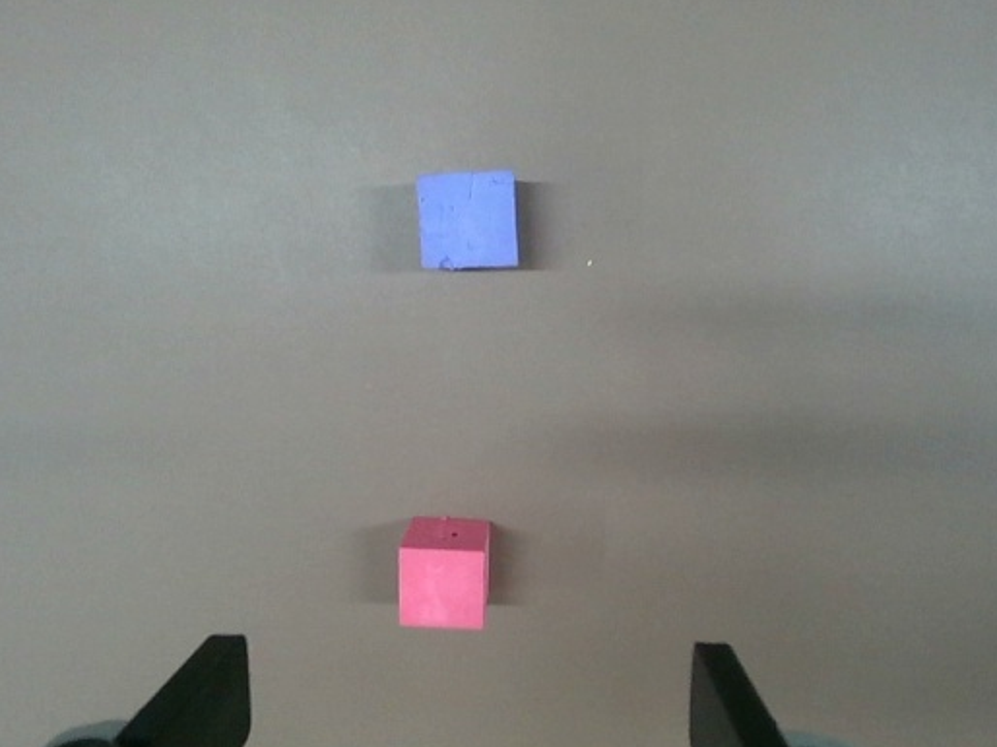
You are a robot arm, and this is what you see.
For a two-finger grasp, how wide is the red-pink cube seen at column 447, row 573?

My estimate is 2.5 inches.

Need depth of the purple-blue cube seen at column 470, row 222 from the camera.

It's roughly 18.7 inches from the lens.

